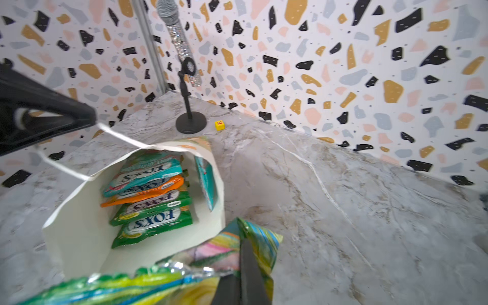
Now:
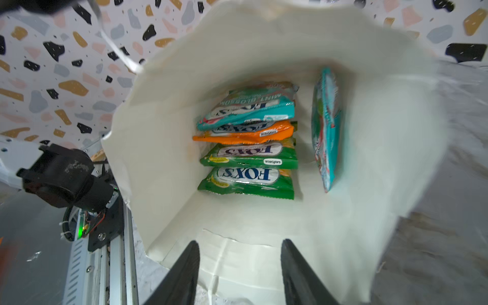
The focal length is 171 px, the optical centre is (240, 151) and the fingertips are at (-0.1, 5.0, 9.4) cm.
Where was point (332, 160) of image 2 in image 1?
[210, 192]
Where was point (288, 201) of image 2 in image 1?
[190, 226]
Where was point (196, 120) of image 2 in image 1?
[102, 190]
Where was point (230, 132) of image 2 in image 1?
[136, 191]
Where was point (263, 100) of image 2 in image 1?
[159, 163]
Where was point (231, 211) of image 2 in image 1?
[148, 252]
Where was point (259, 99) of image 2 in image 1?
[156, 163]
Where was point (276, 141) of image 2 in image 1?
[174, 189]
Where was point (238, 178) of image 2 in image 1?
[149, 225]
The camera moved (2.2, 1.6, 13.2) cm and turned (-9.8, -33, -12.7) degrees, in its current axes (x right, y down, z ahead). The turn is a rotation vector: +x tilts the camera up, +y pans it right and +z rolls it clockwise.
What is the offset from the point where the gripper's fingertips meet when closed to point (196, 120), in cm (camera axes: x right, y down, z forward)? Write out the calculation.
Match in image 1: (102, 190)
Lens distortion: small
Corrected for the turn = (102, 190) rotated by (9.8, 33, 12.7) degrees = (222, 140)
Shift in x = 222 − 196 = 26 px
Pixels from centre = 222 − 240 = -18 px
Depth = (focal length × move right − pixels from centre × move ahead) ÷ shift = (171 × 2.2 − (-18) × 13.2) ÷ 26 = (376.2 − (-237.6)) ÷ 26 = 613.8 ÷ 26 = 23.6 cm
Right of the camera ≈ -6.1 cm
Down from the camera ≈ -3.9 cm
From the fingertips = (right, down, depth) − fingertips = (-6.1, -3.9, 23.6) − (-0.1, 5.0, 9.4) = (-6.0, -8.9, 14.2) cm
Would closing now pinch that exact spot? no
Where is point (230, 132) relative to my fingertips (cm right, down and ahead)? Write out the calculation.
Match in image 1: (136, 191)
Lens distortion: small, but non-square pixels can throw off triangulation
Depth ≈ 24.0 cm
Right of the camera ≈ -1.4 cm
Down from the camera ≈ -2.5 cm
From the fingertips = (right, down, depth) − fingertips = (-1.4, -2.5, 24.0) − (-0.1, 5.0, 9.4) = (-1.3, -7.5, 14.6) cm
Would closing now pinch that exact spot? no
